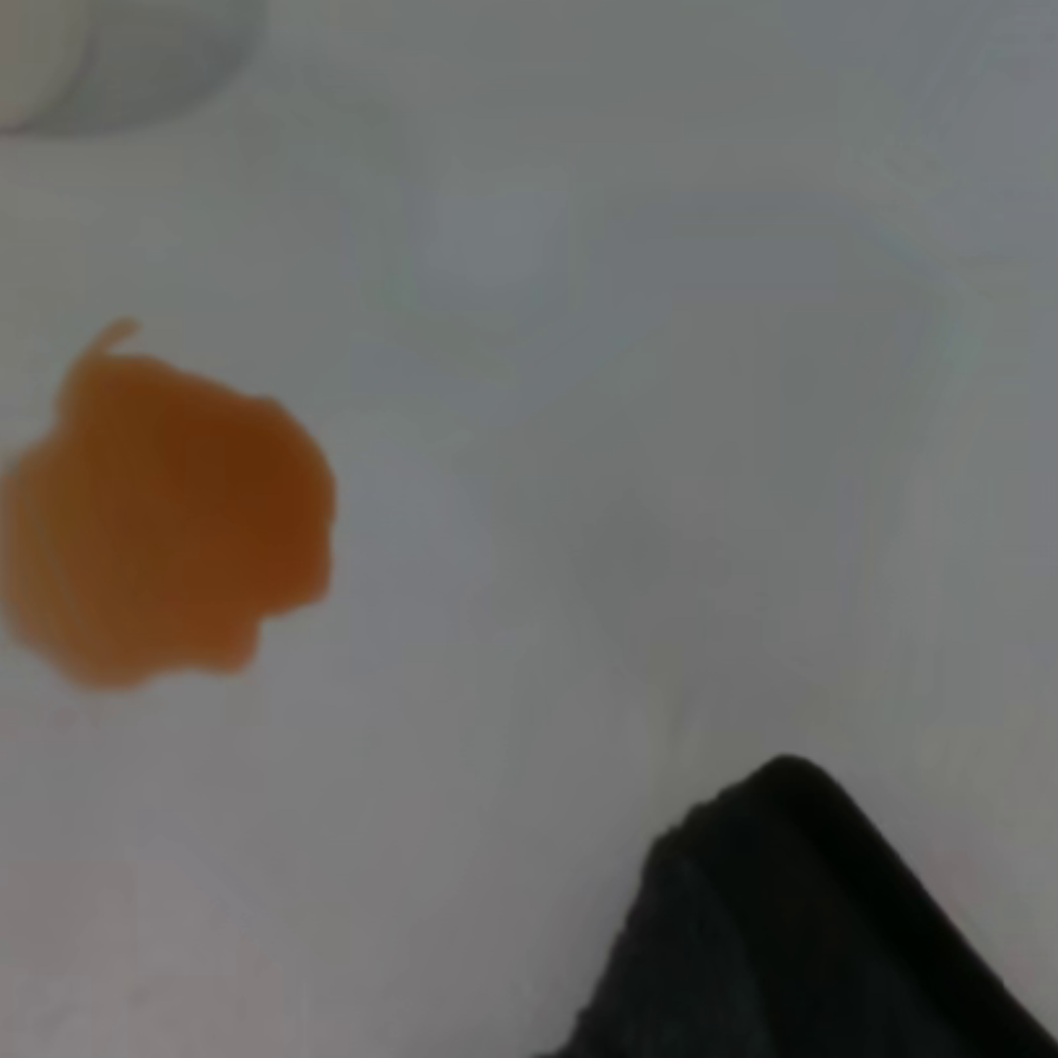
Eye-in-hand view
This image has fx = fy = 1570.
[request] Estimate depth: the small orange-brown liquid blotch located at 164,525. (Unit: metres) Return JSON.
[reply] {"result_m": 0.249}
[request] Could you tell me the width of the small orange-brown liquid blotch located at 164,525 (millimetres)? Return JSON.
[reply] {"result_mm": 49}
